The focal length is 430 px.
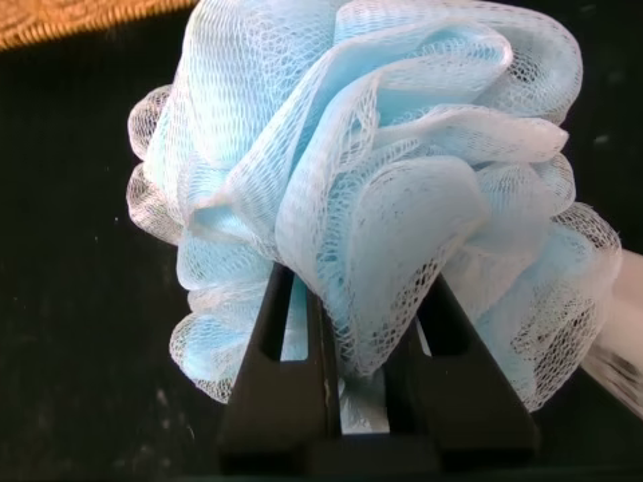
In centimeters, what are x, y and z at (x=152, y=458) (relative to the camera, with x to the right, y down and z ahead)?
(-9.3, 11.9, 23.3)

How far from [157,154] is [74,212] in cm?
9.9

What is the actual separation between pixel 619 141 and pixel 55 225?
0.27m

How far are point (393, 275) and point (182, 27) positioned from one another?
0.505 feet

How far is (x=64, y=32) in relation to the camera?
17.7 cm

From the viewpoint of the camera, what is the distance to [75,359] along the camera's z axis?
0.708 ft

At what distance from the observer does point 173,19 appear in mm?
183

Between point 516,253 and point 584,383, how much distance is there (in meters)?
0.17

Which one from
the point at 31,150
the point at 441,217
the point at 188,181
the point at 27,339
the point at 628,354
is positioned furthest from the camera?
the point at 27,339

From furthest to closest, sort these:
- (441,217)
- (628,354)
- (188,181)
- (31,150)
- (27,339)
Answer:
(27,339), (31,150), (628,354), (188,181), (441,217)

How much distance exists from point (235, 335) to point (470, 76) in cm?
9.8

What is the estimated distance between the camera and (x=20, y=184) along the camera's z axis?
195 millimetres

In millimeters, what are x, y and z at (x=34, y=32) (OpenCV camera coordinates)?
(-117, -85, 171)

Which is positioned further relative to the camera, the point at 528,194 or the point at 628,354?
the point at 628,354

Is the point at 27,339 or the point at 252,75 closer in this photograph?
the point at 252,75

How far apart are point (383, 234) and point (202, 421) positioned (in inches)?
7.23

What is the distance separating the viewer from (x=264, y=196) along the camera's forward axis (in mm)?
106

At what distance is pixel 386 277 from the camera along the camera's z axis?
0.10 meters

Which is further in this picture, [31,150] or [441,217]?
[31,150]

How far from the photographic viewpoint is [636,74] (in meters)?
0.20

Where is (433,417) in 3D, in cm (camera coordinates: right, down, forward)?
(1.8, 2.9, 7.1)

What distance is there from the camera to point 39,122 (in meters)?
0.19

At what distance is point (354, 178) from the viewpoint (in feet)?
0.32
